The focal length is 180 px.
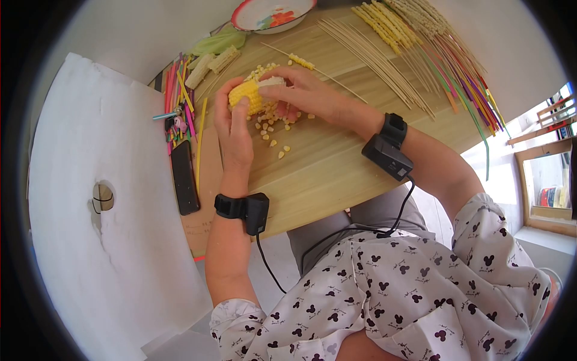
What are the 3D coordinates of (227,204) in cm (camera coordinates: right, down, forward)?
(-11.9, 4.1, 27.1)

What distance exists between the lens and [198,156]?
347 mm

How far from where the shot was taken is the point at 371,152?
0.208 metres

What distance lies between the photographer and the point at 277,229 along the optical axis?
0.330 m

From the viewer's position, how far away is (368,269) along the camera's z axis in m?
0.241

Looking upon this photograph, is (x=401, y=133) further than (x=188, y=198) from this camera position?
No

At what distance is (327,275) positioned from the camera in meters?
0.270

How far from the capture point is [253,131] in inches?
13.17

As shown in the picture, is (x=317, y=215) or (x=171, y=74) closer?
(x=317, y=215)

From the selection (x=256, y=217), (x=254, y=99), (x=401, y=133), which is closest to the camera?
(x=401, y=133)

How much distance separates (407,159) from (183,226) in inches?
18.05

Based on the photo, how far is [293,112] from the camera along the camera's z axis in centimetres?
28.6

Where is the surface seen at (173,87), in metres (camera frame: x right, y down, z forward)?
(-0.362, -0.254, 0.370)

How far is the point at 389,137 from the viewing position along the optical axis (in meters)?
0.225

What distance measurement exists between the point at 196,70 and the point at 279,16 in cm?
25.2

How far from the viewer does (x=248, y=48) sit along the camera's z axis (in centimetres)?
35.0

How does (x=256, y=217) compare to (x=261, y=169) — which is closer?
(x=256, y=217)

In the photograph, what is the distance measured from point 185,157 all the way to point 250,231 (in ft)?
0.743

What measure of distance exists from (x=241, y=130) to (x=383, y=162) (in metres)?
0.188

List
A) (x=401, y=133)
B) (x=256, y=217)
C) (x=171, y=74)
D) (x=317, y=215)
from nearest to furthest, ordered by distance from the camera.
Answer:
(x=401, y=133)
(x=256, y=217)
(x=317, y=215)
(x=171, y=74)

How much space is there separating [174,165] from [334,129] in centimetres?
36.7

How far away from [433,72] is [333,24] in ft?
0.809

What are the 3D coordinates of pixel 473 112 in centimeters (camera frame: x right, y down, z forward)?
(35.5, -13.7, 24.0)
